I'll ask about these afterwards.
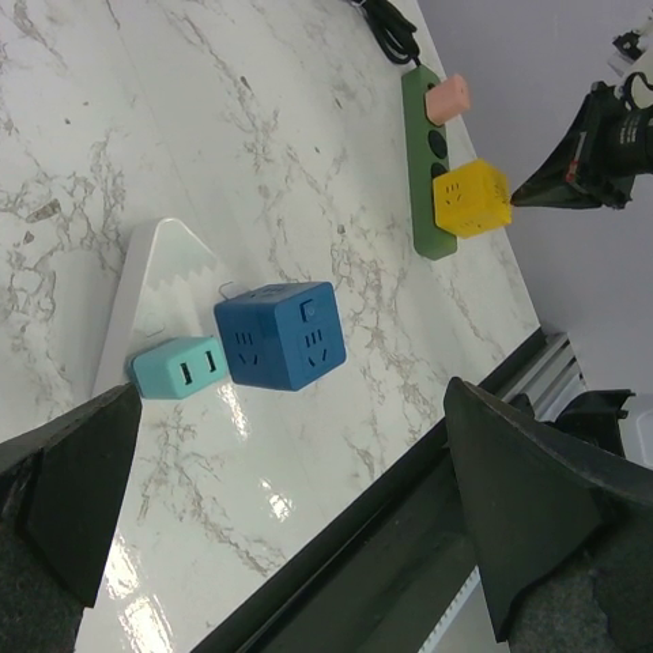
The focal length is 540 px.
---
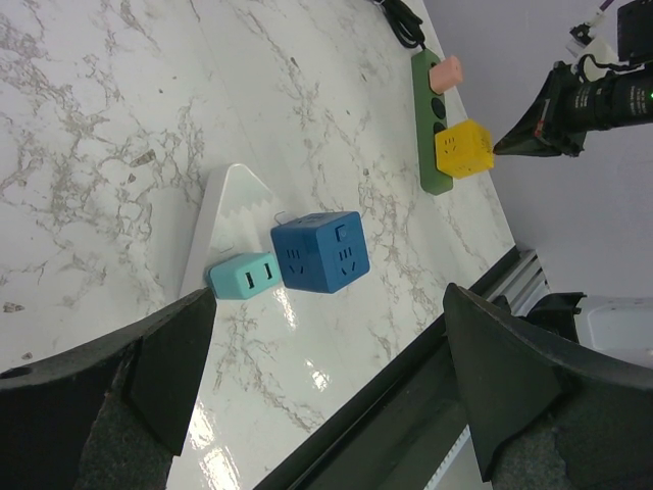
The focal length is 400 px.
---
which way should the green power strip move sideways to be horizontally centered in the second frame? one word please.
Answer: left
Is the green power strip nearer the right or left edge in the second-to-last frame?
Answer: right
